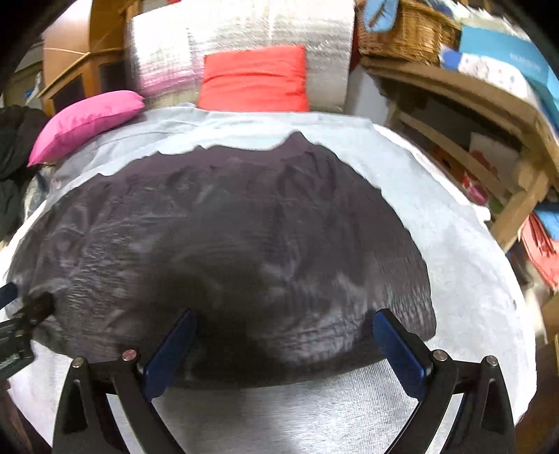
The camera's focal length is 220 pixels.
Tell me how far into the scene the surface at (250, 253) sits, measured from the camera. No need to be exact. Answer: 15 cm.
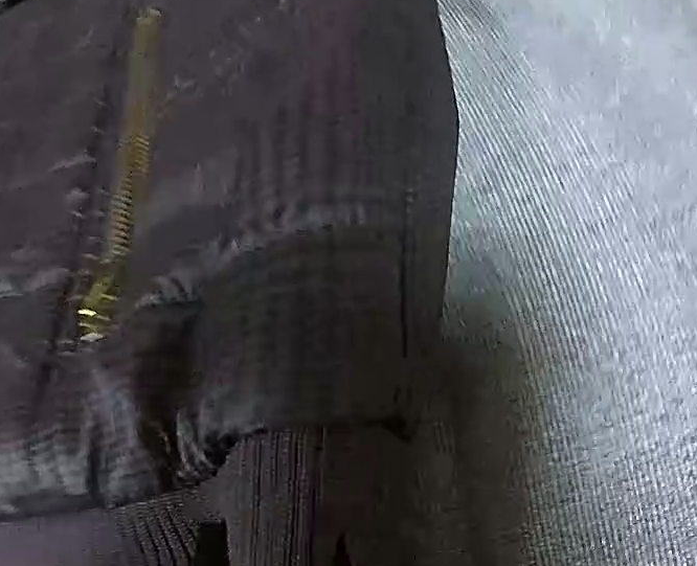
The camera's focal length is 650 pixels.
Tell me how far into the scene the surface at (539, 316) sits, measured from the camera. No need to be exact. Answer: 14 cm.
